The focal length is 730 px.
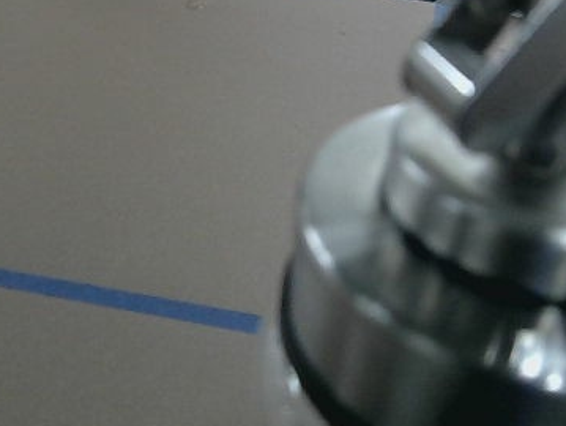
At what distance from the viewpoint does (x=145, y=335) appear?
0.284m

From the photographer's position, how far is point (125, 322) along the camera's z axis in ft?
0.946

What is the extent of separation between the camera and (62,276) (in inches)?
12.10

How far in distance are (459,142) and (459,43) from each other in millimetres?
13

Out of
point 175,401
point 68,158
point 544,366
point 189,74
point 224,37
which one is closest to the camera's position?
point 544,366

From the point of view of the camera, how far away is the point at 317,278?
74 mm

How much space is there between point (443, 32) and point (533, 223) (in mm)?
26

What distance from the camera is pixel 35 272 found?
30.9 centimetres

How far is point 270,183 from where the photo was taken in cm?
37.3

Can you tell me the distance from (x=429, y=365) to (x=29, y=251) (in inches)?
10.99

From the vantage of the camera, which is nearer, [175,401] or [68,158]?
[175,401]

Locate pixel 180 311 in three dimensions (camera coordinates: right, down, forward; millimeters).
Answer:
(-41, 39, 295)

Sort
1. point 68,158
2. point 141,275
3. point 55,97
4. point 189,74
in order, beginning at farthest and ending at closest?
point 189,74
point 55,97
point 68,158
point 141,275

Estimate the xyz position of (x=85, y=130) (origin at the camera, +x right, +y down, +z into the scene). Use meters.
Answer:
(-0.106, -0.045, 0.403)

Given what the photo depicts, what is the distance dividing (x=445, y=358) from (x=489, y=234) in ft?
0.041

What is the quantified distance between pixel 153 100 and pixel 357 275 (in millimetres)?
381

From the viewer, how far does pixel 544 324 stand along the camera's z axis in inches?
2.69

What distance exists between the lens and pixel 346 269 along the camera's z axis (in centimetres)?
7.3

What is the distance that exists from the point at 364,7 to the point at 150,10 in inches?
6.71

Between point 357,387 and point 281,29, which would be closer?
point 357,387

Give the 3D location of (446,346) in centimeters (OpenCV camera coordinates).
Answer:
(1.5, 1.2, 6.7)

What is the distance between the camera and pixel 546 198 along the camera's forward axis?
0.228 feet

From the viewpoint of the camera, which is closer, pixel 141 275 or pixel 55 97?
pixel 141 275
